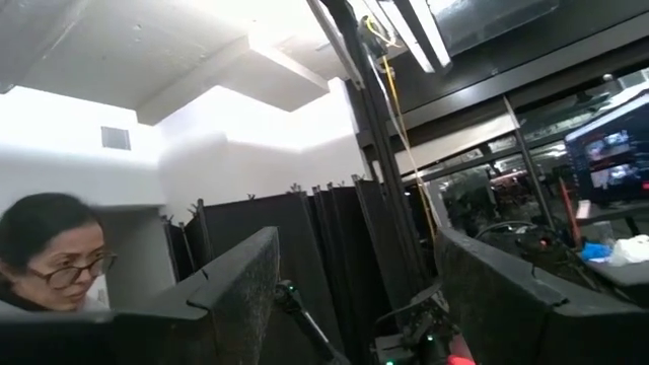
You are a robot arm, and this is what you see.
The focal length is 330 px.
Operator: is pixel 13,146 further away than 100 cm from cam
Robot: yes
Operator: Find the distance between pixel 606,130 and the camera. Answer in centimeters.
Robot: 115.0 cm
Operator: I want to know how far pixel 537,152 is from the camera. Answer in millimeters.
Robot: 3224 mm
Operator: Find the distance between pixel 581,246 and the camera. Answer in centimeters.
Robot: 127.0 cm
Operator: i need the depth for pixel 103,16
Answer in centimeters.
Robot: 227.4 cm
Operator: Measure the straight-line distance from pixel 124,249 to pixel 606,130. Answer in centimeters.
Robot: 386.6 cm
